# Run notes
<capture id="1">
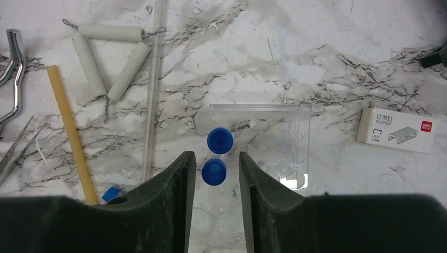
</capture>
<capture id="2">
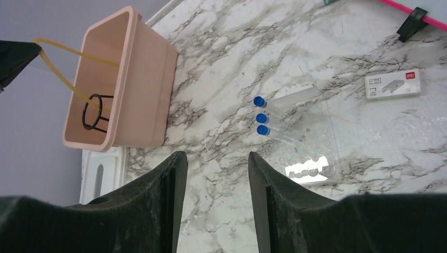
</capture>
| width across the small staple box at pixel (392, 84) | 32 mm |
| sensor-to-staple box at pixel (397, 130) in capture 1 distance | 186 mm |
